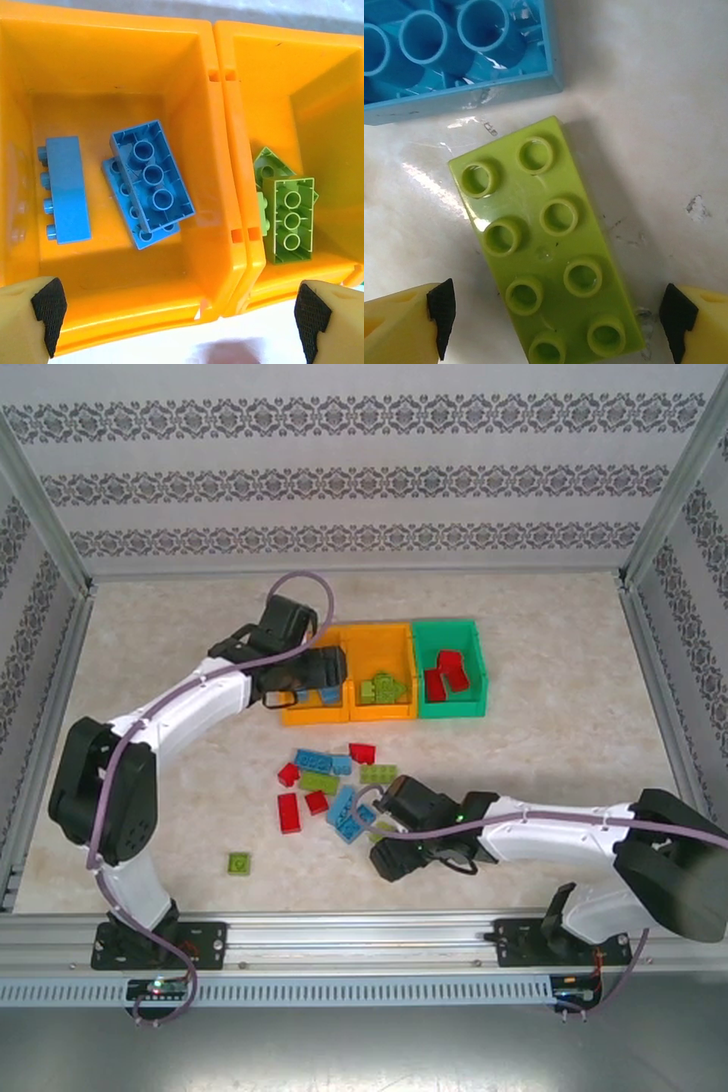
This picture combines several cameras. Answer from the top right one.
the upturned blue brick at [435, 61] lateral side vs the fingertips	Left.
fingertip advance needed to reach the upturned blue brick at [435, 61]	13 millimetres.
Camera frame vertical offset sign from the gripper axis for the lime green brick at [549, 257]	Up.
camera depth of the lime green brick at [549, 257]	79 millimetres.
